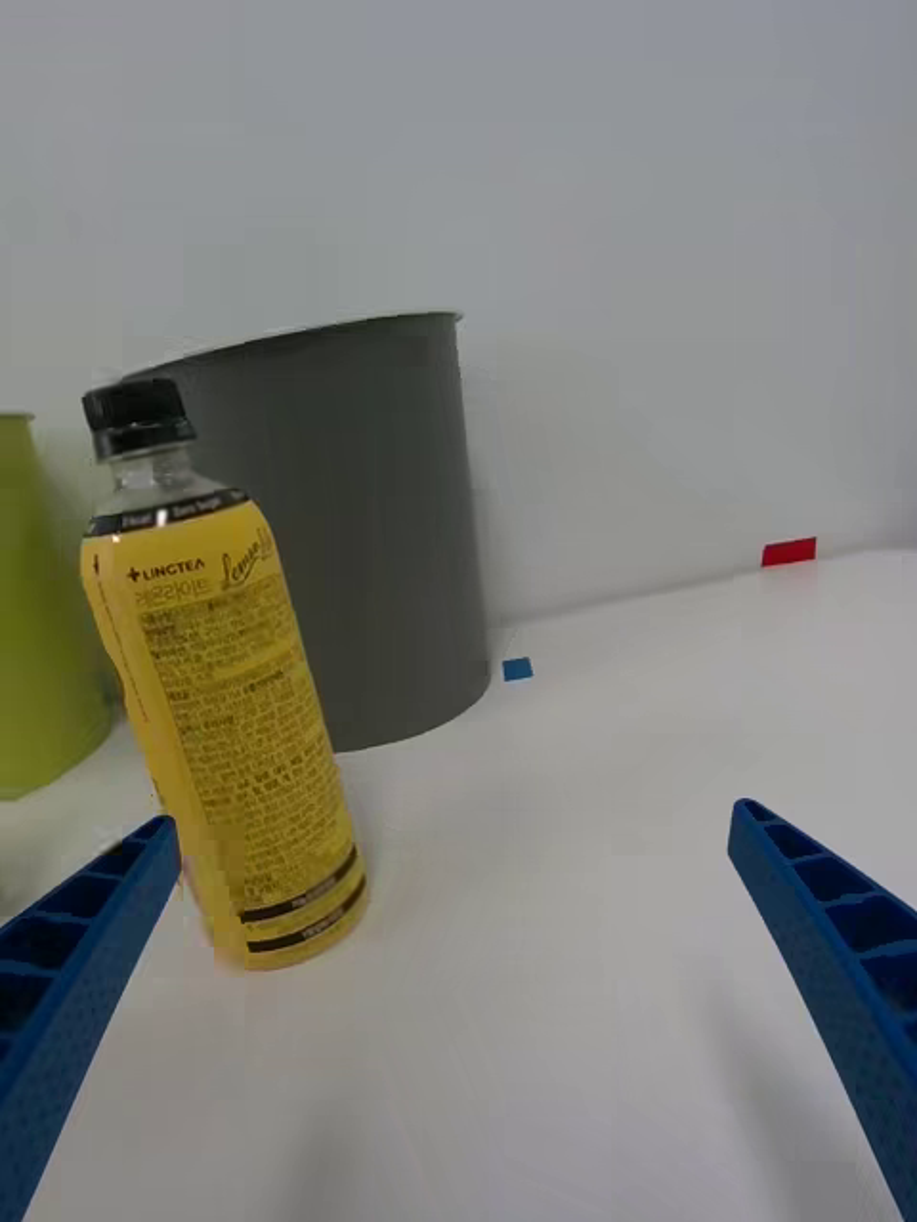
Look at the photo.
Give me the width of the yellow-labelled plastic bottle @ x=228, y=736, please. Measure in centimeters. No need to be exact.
Around 6 cm across.
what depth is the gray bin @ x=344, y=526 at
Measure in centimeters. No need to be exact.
About 39 cm from the camera.
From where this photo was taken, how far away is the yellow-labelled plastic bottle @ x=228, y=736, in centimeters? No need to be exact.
About 24 cm from the camera.
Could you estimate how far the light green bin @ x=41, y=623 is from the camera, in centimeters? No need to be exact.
The depth is 48 cm.
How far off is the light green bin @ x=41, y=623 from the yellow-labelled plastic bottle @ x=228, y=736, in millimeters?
The distance is about 309 mm.
